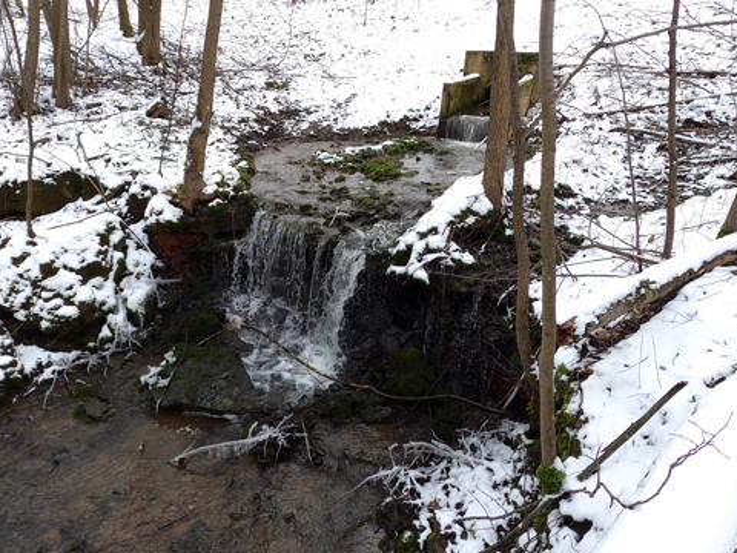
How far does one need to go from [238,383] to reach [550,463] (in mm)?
3727

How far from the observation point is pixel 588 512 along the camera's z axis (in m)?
3.08

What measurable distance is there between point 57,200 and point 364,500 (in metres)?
5.71

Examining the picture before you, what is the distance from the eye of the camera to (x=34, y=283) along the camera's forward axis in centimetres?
634

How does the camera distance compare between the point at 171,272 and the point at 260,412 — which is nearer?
the point at 260,412

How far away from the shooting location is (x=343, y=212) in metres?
7.67

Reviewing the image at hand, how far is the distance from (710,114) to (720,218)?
4186mm

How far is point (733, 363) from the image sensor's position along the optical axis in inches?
138

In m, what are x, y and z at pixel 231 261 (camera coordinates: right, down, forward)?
(-1.92, -0.20, 7.62)

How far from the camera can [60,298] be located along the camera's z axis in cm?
636

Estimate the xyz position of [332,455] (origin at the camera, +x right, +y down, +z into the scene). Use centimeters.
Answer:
(-35, 172, 531)

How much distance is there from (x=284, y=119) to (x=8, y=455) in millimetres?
8591

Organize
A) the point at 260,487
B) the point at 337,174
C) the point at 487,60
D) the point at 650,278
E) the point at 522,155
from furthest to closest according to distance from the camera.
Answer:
the point at 487,60, the point at 337,174, the point at 260,487, the point at 650,278, the point at 522,155

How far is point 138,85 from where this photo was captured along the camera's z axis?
11.1 meters

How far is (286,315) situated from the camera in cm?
738

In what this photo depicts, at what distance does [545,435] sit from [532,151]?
7.09 metres

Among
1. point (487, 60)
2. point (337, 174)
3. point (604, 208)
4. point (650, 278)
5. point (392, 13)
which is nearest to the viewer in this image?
point (650, 278)

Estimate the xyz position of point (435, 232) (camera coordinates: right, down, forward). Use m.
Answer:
(0.72, -0.48, 6.16)

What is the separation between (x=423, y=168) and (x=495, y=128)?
361 cm

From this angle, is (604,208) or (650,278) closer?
(650,278)

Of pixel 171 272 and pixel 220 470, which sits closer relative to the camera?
pixel 220 470

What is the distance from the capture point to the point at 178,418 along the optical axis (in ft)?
18.7

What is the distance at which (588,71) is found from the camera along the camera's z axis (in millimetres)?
10692
